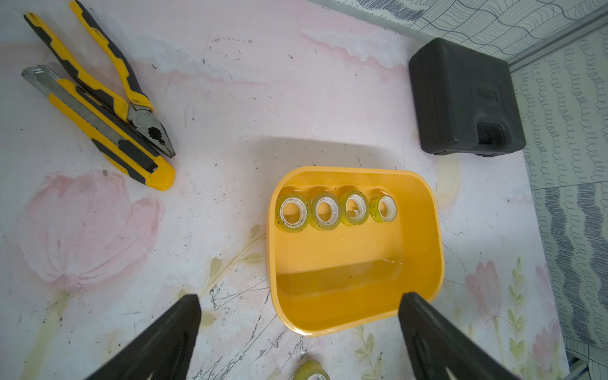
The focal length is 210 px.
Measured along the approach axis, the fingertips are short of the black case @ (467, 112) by 321 mm.
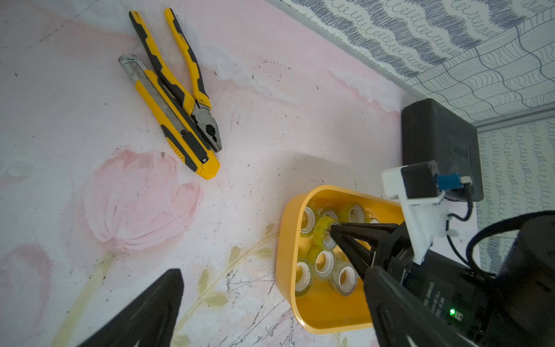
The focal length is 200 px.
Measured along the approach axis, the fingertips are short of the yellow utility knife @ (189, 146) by 154 mm.
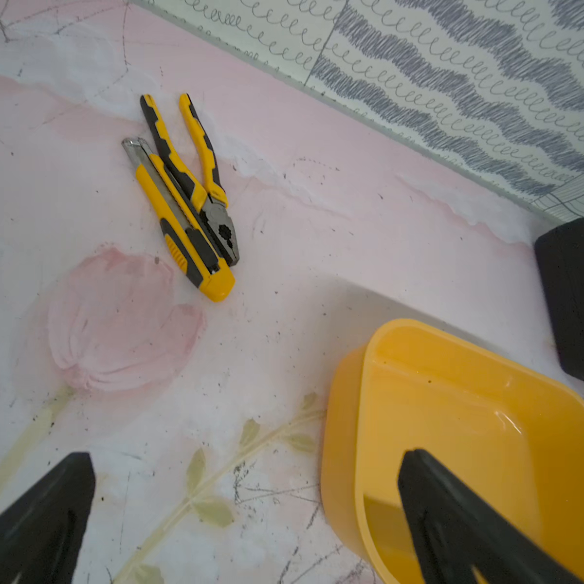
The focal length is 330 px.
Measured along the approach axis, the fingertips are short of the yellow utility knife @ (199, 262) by 181 mm.
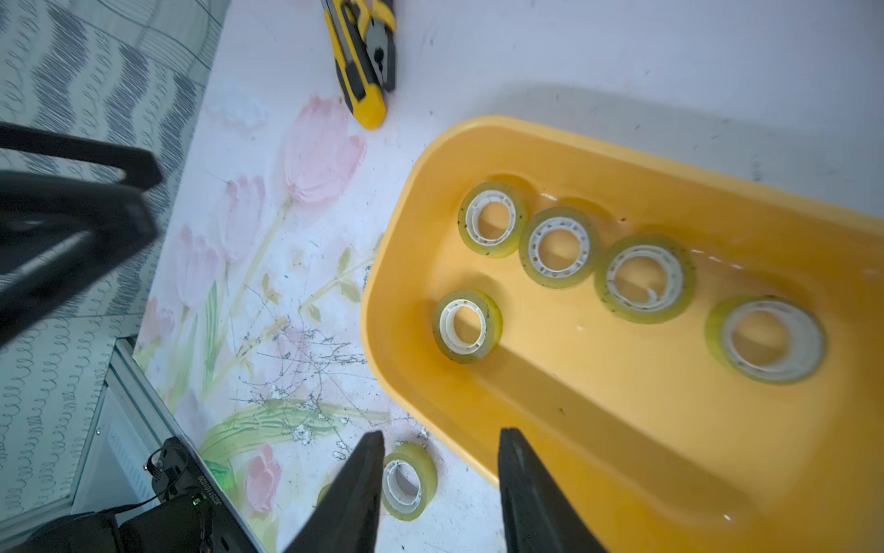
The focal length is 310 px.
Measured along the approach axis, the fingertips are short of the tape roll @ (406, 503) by 76 mm.
